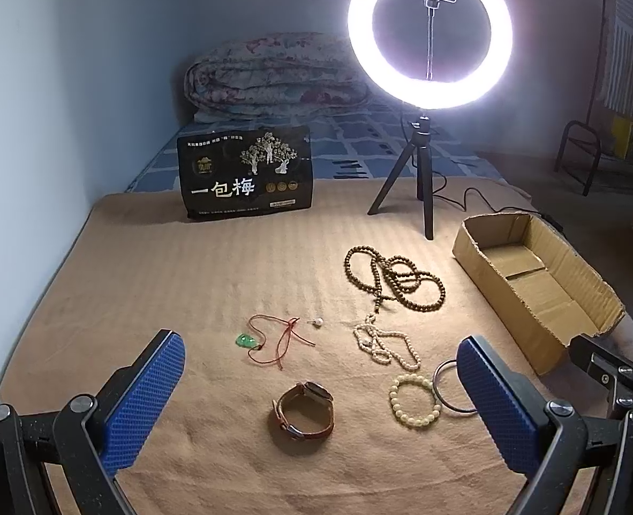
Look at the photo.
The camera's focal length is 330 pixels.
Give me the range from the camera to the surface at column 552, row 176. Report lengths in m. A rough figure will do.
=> about 1.61 m
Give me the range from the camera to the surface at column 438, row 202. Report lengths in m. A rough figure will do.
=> about 0.64 m
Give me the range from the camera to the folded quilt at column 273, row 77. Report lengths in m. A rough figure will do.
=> about 1.08 m
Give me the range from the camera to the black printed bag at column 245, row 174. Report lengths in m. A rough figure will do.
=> about 0.55 m
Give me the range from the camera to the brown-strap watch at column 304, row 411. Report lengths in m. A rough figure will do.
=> about 0.31 m
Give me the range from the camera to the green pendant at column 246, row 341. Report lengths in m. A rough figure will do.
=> about 0.37 m
